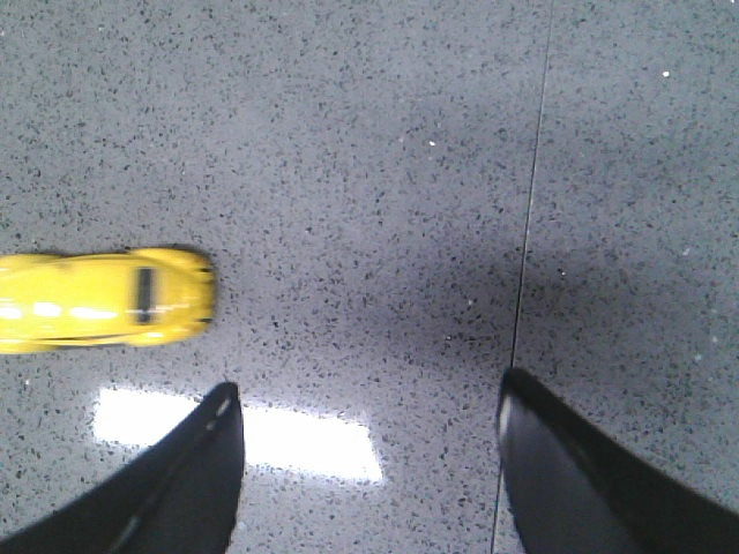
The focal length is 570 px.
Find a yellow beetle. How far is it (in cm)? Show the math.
Location: (144, 297)
Opposite edges: (104, 253), (108, 343)
Span in the image = √((108 - 104)² + (343 - 253)²) = 90 px
True span ≈ 4.4 cm
Distance from the camera = focal length · true span / span in the image = 570 · 4.4 / 90 = 27.9 cm
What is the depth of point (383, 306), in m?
0.285
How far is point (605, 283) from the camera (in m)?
0.283
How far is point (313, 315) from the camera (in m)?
0.285
